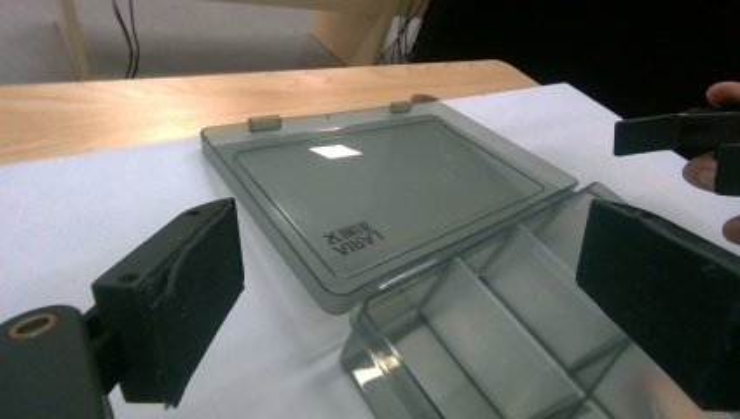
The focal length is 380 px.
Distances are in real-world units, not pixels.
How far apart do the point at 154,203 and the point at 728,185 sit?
25.9cm

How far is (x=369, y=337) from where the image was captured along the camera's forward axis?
11.9 cm

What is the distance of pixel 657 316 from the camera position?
0.076 metres

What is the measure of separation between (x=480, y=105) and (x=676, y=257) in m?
0.327

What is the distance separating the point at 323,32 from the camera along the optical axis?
6.604ft

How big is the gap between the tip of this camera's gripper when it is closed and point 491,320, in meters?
0.059

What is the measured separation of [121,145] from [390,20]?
167.0 cm

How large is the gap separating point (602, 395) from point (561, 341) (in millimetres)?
28

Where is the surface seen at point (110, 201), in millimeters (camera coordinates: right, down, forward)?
(-118, -3, 172)

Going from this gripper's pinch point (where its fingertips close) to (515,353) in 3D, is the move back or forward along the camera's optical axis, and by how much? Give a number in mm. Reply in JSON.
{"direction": "forward", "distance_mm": 25}

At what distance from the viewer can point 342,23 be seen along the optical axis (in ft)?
6.112

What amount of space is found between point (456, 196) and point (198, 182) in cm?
15.4

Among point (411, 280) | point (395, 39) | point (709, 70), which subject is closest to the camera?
point (411, 280)

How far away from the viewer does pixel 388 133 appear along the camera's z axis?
28.0cm

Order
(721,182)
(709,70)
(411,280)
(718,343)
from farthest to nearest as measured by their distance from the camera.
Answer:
(709,70) > (721,182) > (411,280) > (718,343)

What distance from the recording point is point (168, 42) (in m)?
1.627

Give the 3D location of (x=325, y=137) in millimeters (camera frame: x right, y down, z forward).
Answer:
(-28, -48, 253)

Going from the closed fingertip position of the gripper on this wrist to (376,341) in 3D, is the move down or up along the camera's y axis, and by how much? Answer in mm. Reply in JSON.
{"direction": "down", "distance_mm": 34}

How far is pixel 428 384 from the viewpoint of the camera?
154 mm

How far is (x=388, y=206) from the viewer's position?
0.223m

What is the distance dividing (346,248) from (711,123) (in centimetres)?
24.4

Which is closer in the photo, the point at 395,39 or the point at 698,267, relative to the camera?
the point at 698,267

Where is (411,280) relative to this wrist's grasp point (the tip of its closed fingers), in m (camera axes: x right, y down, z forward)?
(0.004, 0.019, 0.021)

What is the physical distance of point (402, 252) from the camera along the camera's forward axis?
18.5 cm

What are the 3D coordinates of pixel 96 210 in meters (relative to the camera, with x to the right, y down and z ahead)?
(-0.121, 0.001, 0.167)

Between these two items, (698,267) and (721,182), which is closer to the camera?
(698,267)
